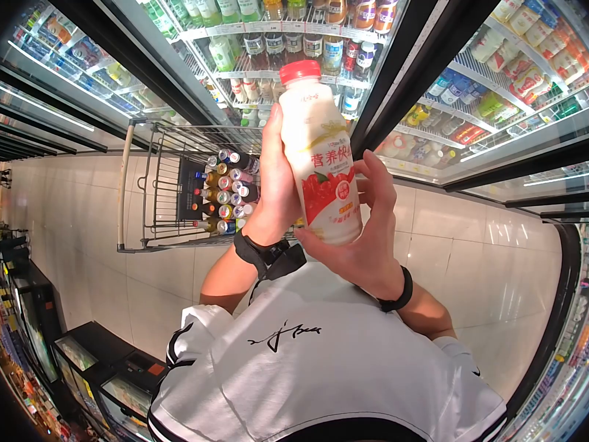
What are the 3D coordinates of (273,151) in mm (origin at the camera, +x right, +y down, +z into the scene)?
(-21, -68, 216)

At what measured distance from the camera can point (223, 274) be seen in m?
0.338

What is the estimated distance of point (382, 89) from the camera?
43.9cm

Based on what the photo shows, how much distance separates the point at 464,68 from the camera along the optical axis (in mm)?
419

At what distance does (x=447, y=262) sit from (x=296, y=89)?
1.727 meters

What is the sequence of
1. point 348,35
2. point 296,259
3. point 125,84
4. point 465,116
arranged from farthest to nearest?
1. point 125,84
2. point 465,116
3. point 348,35
4. point 296,259

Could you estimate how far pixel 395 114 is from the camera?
0.514m

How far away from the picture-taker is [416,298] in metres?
0.300

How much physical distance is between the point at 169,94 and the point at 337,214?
66.3 centimetres

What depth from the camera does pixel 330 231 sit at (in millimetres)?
235

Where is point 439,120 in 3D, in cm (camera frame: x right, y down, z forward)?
(66.3, -45.8, 80.4)

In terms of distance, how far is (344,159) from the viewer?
210 mm

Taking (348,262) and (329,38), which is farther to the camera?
(329,38)

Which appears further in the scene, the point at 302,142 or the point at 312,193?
the point at 312,193

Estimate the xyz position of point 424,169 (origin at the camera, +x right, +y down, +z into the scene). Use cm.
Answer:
(72.2, -28.5, 109.0)

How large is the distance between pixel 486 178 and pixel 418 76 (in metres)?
0.818

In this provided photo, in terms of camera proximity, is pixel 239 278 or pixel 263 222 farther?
pixel 239 278

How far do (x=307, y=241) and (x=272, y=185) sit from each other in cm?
6.8

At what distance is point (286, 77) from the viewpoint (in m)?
0.186

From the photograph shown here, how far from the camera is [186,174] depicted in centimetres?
86.2

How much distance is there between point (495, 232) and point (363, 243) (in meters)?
4.145

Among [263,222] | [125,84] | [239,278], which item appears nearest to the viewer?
[263,222]

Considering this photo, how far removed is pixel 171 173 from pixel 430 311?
93.1 cm
